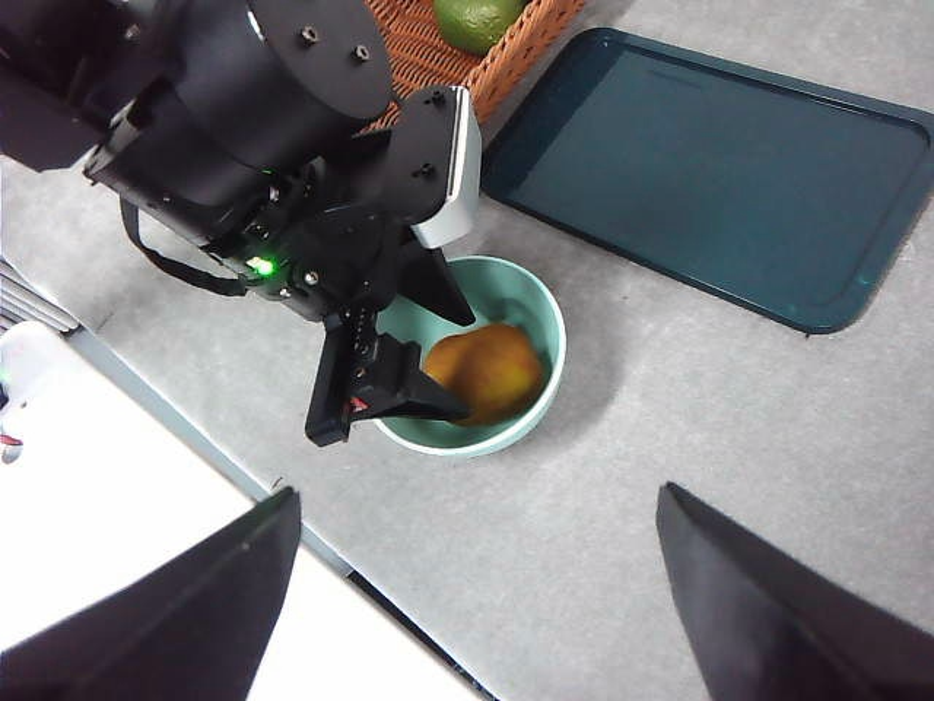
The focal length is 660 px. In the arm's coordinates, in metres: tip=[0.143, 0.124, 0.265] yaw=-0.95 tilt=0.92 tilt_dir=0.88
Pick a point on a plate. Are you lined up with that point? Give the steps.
Plate: pixel (707, 174)
Spot straight below the gripper: (629, 637)
Gap right in the picture ≈ 0.077 m
Gap up in the picture ≈ 0.272 m
Picture right, in the arm's axes = (cos(yaw), sin(yaw)) = (cos(-0.95), sin(-0.95)) = (0.582, -0.813)
Picture up, in the arm's axes = (-sin(yaw), cos(yaw)) = (0.813, 0.582)
Move = gap right * picture right + gap up * picture up = 0.077 * (0.582, -0.813) + 0.272 * (0.813, 0.582) = (0.266, 0.096) m
Goal = tip + move = (0.143, 0.124) + (0.266, 0.096) = (0.409, 0.220) m
Length of the move = sqrt(0.266^2 + 0.096^2) = 0.283 m
Lined up (within 0.02 m)? 0.283 >= 0.02, so no
